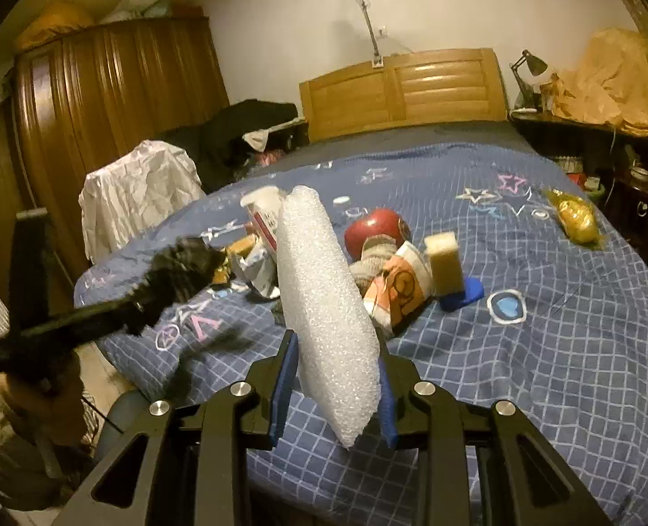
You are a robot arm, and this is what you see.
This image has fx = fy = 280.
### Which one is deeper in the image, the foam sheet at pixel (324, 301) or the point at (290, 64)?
The point at (290, 64) is further.

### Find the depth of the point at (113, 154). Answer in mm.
Somewhere near 1398mm.

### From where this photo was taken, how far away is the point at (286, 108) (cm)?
About 206.3cm.

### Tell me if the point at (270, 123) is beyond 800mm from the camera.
Yes.

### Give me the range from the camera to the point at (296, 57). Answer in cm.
Close to 180.5cm.

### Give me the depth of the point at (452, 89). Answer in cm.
About 141.4cm.

